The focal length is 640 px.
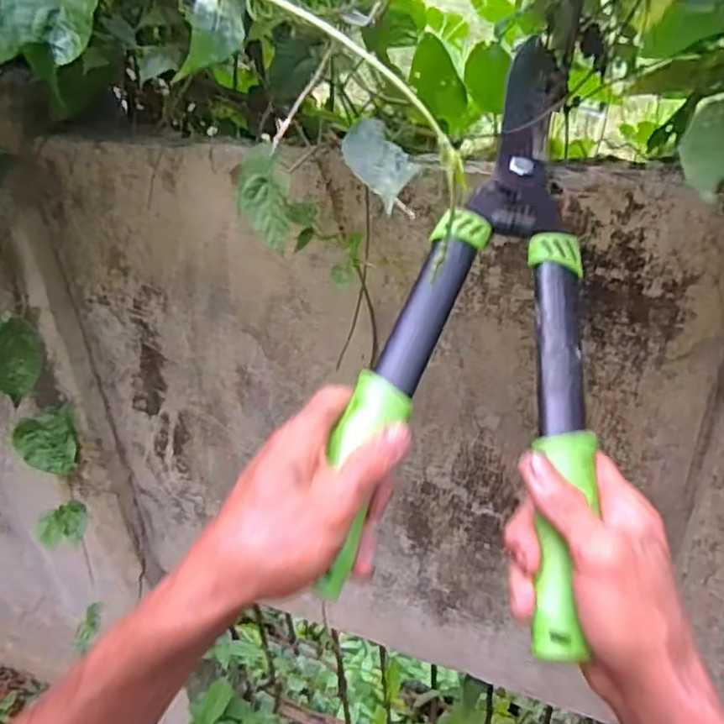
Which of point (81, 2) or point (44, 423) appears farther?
point (44, 423)

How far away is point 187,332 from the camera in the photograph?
776 millimetres

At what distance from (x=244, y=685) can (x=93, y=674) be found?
1.038 metres

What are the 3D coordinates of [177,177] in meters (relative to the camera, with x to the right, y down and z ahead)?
(-0.190, -0.190, 0.662)

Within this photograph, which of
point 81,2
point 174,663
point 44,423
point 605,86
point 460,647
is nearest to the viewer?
point 174,663

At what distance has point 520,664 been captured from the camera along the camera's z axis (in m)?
0.829

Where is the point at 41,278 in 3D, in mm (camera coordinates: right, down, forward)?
(-391, -102, 782)

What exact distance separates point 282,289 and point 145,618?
420 mm

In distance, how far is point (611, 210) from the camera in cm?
52.4

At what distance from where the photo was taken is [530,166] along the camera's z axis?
0.478 m

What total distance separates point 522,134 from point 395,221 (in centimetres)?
14.7

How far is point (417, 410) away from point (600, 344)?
0.221 meters

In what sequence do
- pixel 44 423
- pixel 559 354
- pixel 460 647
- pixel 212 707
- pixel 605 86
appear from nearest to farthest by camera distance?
1. pixel 559 354
2. pixel 605 86
3. pixel 44 423
4. pixel 460 647
5. pixel 212 707

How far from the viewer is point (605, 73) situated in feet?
2.075

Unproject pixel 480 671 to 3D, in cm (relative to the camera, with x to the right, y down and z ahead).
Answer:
(16.1, 41.8, 86.6)

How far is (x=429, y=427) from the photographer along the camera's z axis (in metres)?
0.715

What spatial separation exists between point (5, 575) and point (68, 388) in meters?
0.766

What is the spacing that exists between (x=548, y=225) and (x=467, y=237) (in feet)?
0.245

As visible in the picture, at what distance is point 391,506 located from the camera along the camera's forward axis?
79.2 cm

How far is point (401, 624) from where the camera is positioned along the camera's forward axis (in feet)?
2.932

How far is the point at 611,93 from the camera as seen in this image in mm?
633

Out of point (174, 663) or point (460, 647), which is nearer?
point (174, 663)

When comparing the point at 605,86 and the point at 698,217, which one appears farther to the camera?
the point at 605,86
